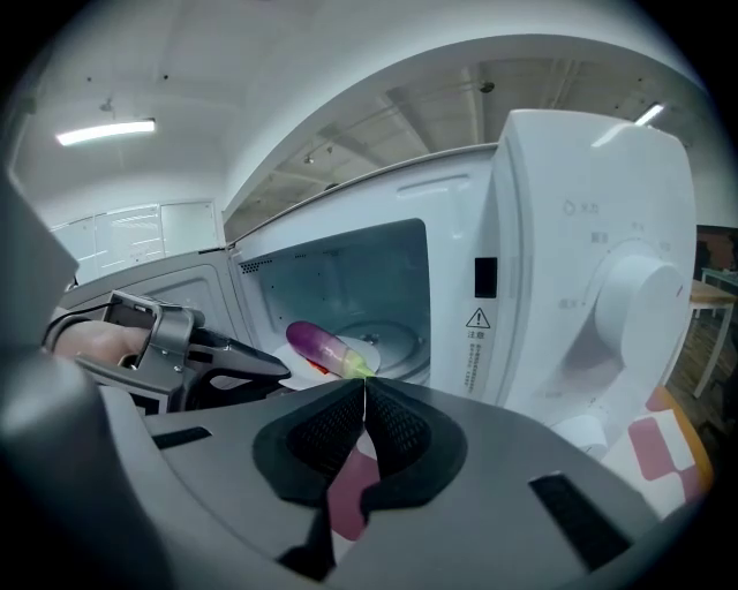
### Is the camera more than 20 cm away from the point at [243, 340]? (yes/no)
yes

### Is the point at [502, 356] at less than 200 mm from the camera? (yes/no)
yes

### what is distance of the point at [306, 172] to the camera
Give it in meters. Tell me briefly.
The z-distance from the camera to the point at [306, 172] is 3.575 m.

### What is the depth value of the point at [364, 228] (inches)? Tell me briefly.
Along the camera's viewing axis, the point at [364, 228] is 4.7 in out.

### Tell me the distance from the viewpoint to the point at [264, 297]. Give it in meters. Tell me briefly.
The z-distance from the camera to the point at [264, 297] is 0.290 m.

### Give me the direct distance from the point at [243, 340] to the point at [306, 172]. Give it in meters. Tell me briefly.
As the crow flies, the point at [243, 340] to the point at [306, 172] is 4.627 m.

